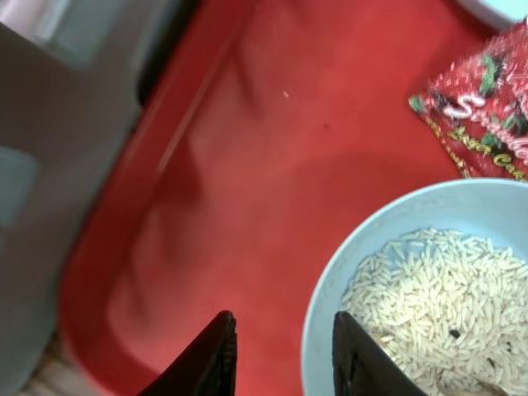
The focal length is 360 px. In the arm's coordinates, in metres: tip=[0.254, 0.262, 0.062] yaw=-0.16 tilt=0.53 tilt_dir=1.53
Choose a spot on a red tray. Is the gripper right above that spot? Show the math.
Red tray: at (261, 165)
Spot straight below the gripper: (294, 287)
Gap right in the picture ≈ -0.016 m
Gap up in the picture ≈ 0.057 m
Picture right, in the arm's axes = (cos(yaw), sin(yaw)) = (cos(-0.16), sin(-0.16)) = (0.987, -0.159)
Picture up, in the arm's axes = (-sin(yaw), cos(yaw)) = (0.159, 0.987)
Move = gap right * picture right + gap up * picture up = -0.016 * (0.987, -0.159) + 0.057 * (0.159, 0.987) = (-0.007, 0.059) m
Target = tip + move = (0.254, 0.262) + (-0.007, 0.059) = (0.247, 0.321) m
Length of the move = sqrt((-0.007)^2 + 0.059^2) = 0.059 m
Lined up (within 0.02 m)? 0.059 >= 0.02, so no
